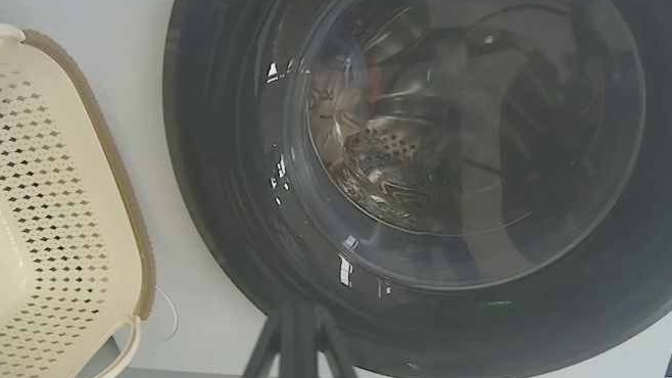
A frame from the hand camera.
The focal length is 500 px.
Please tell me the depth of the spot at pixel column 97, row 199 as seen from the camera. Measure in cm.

about 48.2 cm

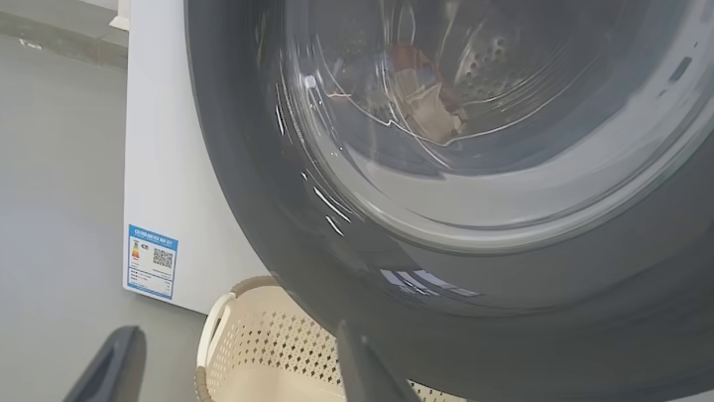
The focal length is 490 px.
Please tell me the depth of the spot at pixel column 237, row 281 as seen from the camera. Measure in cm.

about 57.3 cm

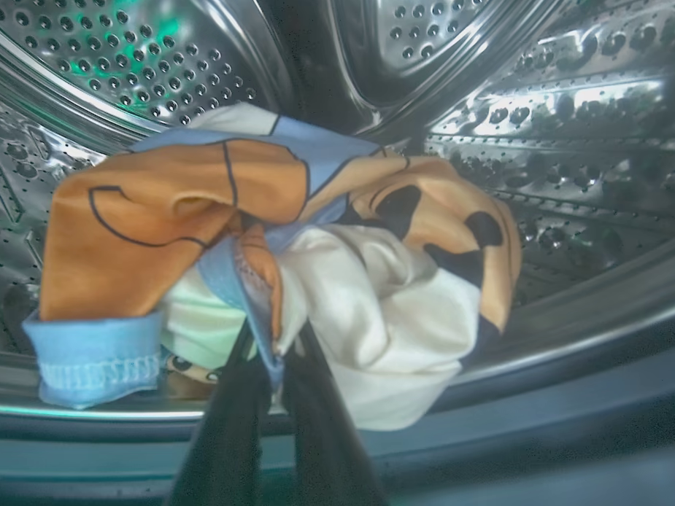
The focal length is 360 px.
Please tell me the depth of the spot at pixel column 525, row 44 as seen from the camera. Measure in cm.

about 28.5 cm

